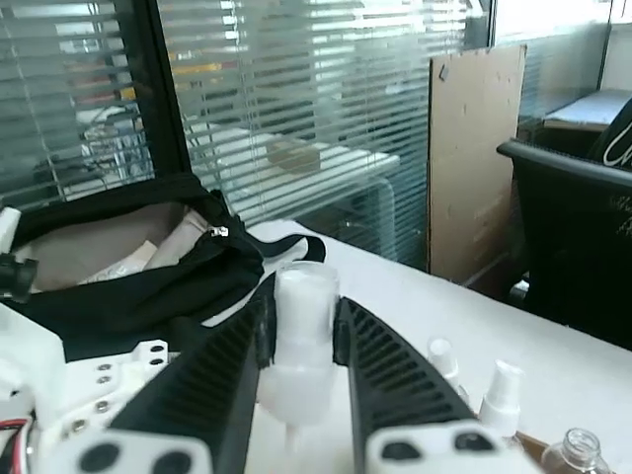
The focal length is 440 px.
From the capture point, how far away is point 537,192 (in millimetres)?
641

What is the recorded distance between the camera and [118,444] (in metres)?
0.07

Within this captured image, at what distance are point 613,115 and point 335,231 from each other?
1.38m

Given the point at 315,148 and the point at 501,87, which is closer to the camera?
the point at 315,148

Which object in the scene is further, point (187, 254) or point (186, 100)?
point (186, 100)

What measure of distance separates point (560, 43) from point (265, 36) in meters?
1.45

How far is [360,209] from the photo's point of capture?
1.27 m

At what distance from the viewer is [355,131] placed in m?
1.16

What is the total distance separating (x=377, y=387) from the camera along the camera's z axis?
0.307ft

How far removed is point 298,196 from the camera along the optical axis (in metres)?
1.10

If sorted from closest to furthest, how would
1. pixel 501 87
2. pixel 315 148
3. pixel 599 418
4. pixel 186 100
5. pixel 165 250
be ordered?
pixel 599 418, pixel 165 250, pixel 186 100, pixel 315 148, pixel 501 87

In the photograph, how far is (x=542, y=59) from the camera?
173.5 cm

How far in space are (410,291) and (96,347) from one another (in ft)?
1.44

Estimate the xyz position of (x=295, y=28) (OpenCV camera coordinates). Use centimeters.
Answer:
(-6.1, -44.8, 95.7)

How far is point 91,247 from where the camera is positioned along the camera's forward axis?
63.5cm

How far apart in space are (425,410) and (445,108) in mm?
1321

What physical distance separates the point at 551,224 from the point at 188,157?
65.4 cm

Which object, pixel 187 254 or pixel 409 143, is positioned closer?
pixel 187 254

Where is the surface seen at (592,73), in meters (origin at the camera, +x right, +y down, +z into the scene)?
(1.297, -0.791, 2.154)

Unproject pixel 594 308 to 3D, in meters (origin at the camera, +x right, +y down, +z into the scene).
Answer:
(0.419, 0.110, 0.692)

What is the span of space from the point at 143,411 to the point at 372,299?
0.59m

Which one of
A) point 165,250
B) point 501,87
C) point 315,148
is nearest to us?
point 165,250

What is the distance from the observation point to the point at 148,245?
2.174 feet
